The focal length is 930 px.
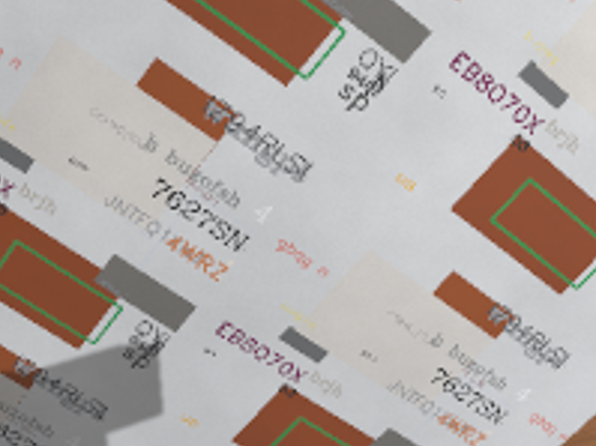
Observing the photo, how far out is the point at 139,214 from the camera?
0.238 m

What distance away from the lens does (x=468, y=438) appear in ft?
0.896

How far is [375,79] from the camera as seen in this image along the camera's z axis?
0.223 m

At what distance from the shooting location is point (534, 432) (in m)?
0.273
